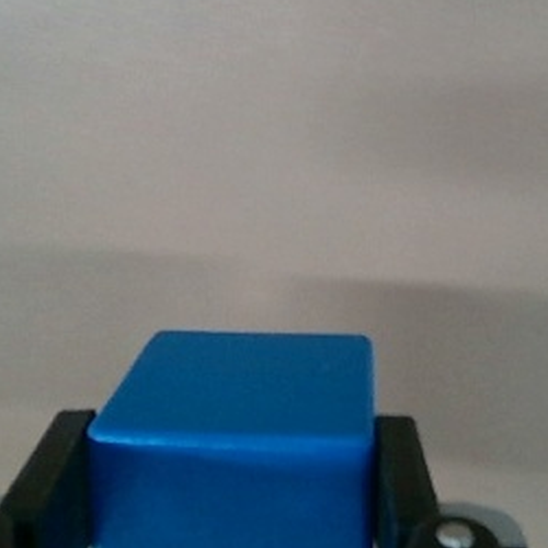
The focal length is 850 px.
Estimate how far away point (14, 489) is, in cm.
12.8
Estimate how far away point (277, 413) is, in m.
0.147
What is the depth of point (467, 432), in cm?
27.0
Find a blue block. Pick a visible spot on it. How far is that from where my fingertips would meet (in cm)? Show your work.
Where the fingertips would meet: at (241, 461), depth ~ 16.4 cm
Blue block: at (235, 439), depth ~ 14.0 cm
Ahead = object depth - fingertip depth = 14.0 - 16.4 = -2.4 cm
Right of the fingertips ~ 0.1 cm
Down from the fingertips ~ -1.2 cm
Total distance = sqrt(ahead**2 + right**2 + down**2) = sqrt((-2.4)**2 + 0.1**2 + (-1.2)**2) = 2.7 cm
